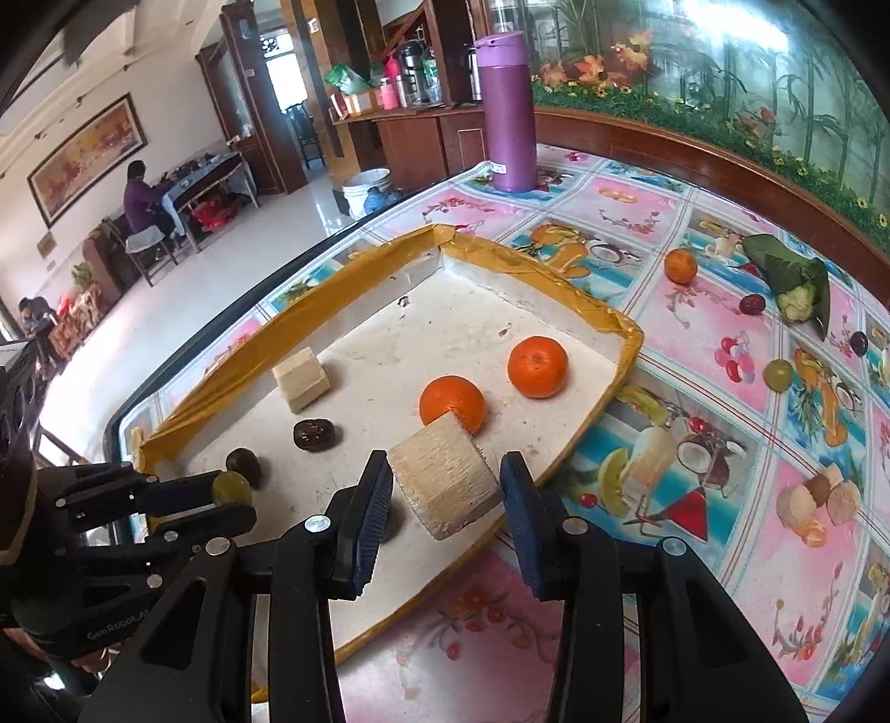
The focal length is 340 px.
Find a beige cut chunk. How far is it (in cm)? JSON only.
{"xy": [446, 480], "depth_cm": 10.6}
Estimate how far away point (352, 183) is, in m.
1.723
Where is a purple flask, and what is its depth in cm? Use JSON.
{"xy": [511, 116], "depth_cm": 31.7}
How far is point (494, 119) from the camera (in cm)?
32.9
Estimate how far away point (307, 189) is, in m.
3.029
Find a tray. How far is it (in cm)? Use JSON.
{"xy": [437, 302], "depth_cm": 26.1}
